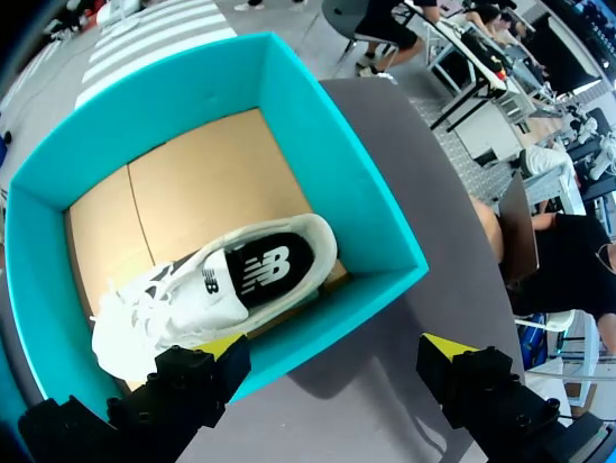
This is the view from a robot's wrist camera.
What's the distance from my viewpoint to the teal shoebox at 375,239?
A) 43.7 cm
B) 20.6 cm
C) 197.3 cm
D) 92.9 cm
B
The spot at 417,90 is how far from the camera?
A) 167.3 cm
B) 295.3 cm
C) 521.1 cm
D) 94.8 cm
A
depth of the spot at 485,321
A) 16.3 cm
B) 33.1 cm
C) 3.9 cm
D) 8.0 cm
B
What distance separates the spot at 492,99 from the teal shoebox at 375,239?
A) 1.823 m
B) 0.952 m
A
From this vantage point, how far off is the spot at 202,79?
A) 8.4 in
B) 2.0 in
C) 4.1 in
A
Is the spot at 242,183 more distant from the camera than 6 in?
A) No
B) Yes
B
